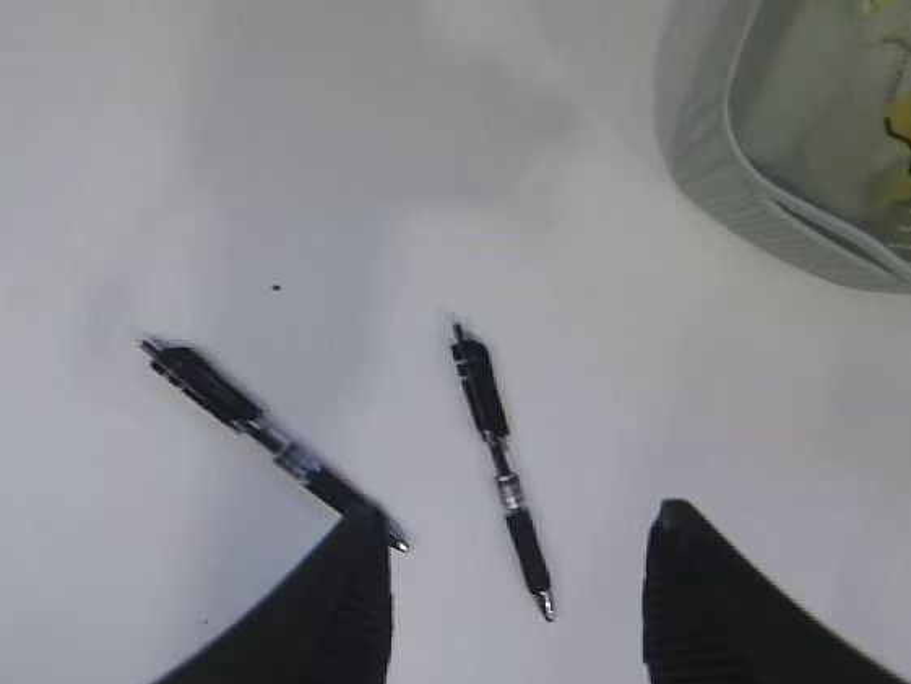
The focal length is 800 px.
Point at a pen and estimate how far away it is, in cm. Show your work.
Position in the image: (185, 369)
Opposite edges: (149, 340), (357, 503)
Size in the image = √((357 - 149)² + (503 - 340)²) = 264 px
True size ≈ 11.5 cm
Distance from the camera = focal length · true size / size in the image = 800 · 11.5 / 264 = 34.8 cm
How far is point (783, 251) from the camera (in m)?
0.370
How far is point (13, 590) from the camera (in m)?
0.337
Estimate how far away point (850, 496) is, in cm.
40.7
